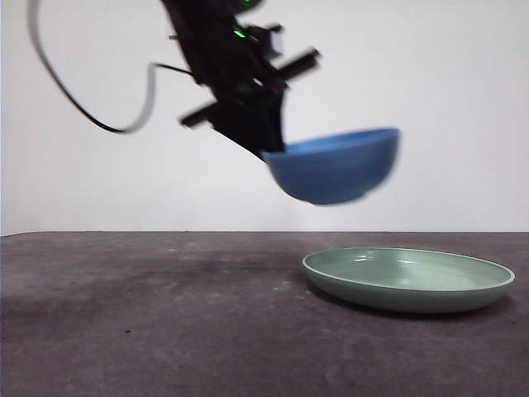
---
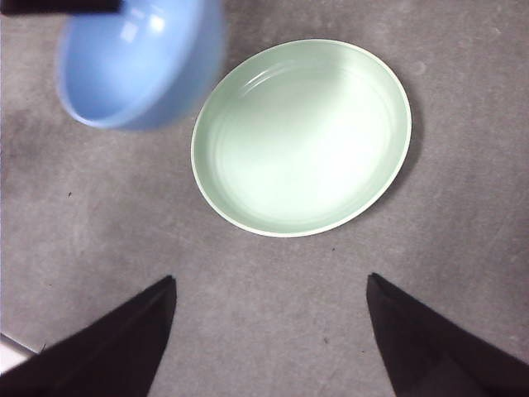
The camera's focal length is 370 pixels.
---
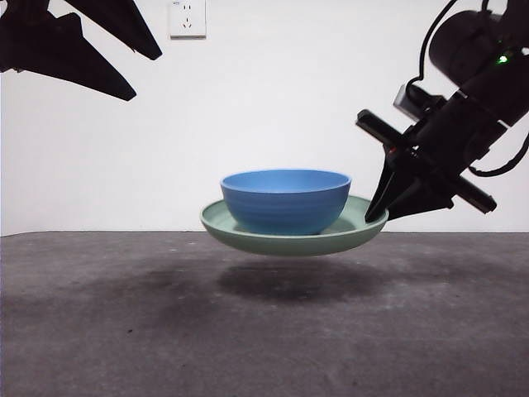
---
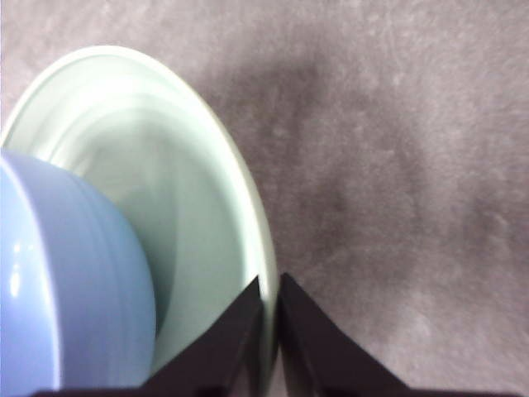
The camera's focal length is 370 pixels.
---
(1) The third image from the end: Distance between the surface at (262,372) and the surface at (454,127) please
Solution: Roughly 10.1in
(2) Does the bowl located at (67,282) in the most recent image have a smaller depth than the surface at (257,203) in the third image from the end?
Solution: Yes
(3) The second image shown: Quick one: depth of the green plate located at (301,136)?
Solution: Roughly 13.9in
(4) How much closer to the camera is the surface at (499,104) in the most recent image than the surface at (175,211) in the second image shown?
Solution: 8.1in
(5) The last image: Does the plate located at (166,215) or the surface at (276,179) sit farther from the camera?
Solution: The surface at (276,179)
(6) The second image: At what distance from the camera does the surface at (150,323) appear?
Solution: Roughly 3.9in
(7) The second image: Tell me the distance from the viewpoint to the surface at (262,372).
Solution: Roughly 11.4in
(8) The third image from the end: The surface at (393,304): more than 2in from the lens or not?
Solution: Yes
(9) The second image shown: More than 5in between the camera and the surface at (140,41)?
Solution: Yes
